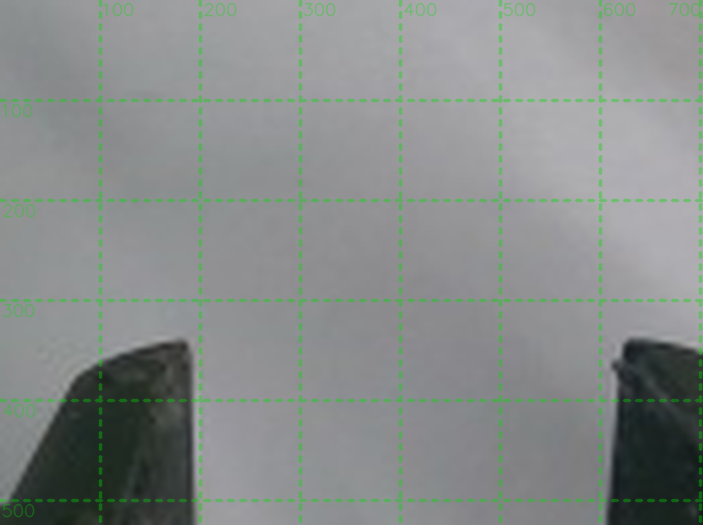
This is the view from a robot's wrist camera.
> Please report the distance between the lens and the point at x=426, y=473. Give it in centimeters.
18.6 cm
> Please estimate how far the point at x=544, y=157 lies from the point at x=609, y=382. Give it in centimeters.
5.2 cm
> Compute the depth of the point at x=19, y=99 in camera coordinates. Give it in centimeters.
26.2 cm
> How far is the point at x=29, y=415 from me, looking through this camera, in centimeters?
20.8 cm
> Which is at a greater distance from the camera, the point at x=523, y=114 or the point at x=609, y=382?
The point at x=523, y=114
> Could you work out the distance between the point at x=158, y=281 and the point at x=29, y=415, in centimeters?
3.5 cm
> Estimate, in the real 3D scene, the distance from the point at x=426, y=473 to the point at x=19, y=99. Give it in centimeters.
13.4 cm
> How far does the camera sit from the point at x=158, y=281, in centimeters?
22.2 cm
